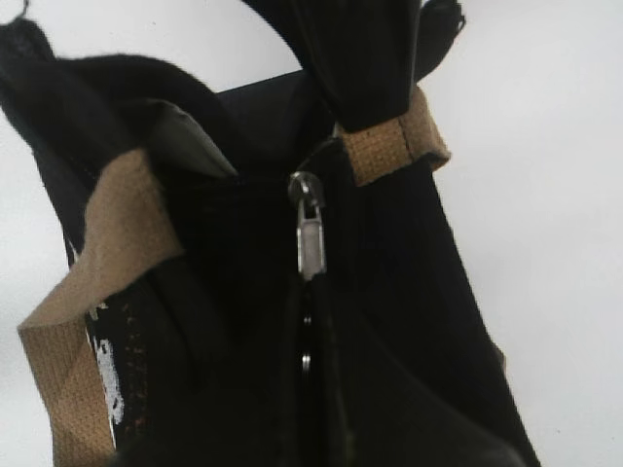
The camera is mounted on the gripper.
[request] Is the spot at 382,356 more than 10 cm from where the picture was taken?
[reply] No.
[request] Need depth of the spot at 599,441 from the camera. In cm, please. Leave out the unit.
[reply] 33.0
[request] I want to know how far the spot at 587,204 is from the camera. In cm, please. Leave out the unit.
[reply] 33.9
[request] How far apart, point to point, are the spot at 383,370 and the spot at 587,204 in cm? Leave out the unit.
[reply] 31.9
[request] Need the camera-distance difference: the spot at 524,263 minus the spot at 373,419. In cm, please. Leave out the unit.
[reply] 26.2
[request] depth from camera for the spot at 469,240
In cm, please. Leave out the unit.
[reply] 31.9
[request] How far does the camera sit from the spot at 383,370 in cm? Leave out the unit.
[reply] 7.8
[request] Taking depth into account, what's the distance between the spot at 469,240 and the spot at 382,356 in cm? Leave out the unit.
[reply] 25.4
